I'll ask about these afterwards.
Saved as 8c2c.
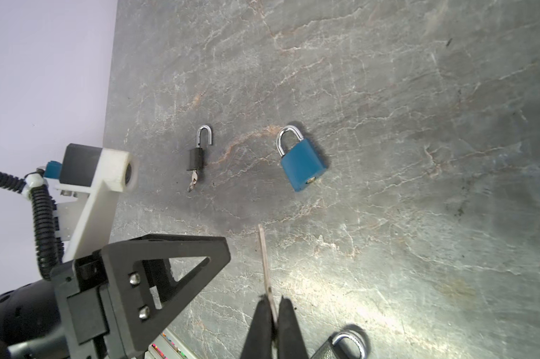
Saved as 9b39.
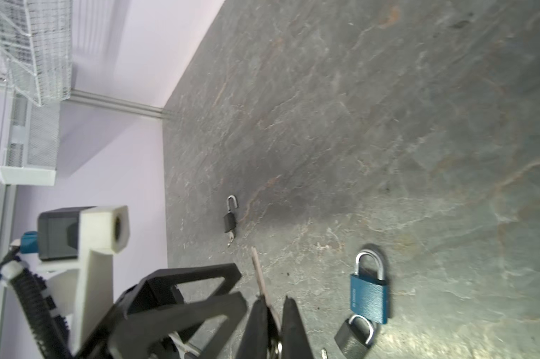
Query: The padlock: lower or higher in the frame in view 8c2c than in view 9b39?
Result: higher
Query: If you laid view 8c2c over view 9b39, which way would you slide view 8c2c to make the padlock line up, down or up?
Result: down
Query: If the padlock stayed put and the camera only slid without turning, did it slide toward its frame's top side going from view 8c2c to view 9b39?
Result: yes
